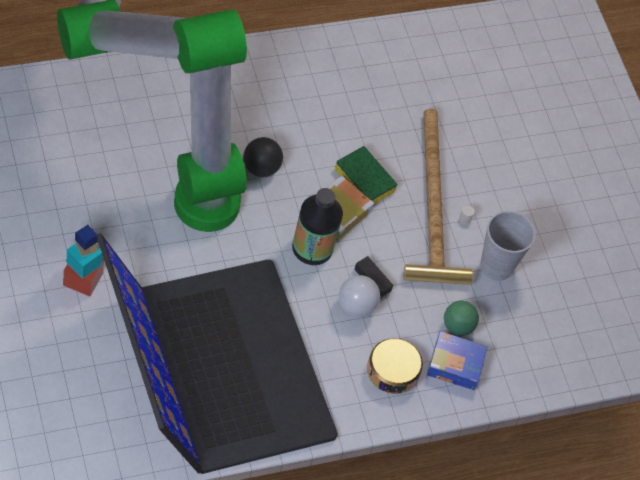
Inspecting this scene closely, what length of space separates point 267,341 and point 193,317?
0.123 meters

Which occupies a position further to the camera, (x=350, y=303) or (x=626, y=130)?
(x=626, y=130)

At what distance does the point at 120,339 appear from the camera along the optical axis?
9.497ft

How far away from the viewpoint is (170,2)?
14.077ft

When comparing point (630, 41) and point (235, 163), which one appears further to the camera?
point (630, 41)

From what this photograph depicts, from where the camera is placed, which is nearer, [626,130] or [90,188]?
[90,188]

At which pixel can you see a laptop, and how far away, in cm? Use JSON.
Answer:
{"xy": [223, 363], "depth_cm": 288.4}

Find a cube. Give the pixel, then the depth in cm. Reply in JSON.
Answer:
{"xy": [83, 262], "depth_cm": 285.8}

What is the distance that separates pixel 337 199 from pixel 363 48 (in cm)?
34.8

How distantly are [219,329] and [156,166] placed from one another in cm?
32.9

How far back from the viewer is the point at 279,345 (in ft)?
9.562

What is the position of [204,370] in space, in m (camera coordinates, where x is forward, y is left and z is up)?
(2.873, 0.179, -0.203)

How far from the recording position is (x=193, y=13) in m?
4.283

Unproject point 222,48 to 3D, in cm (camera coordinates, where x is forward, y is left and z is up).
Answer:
(276.7, 14.6, 28.6)

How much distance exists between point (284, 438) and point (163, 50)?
622 mm

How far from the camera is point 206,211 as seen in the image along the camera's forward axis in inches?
118.15

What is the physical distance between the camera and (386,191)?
3.084m

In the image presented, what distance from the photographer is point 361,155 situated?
3.114 meters

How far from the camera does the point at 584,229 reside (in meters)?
3.129
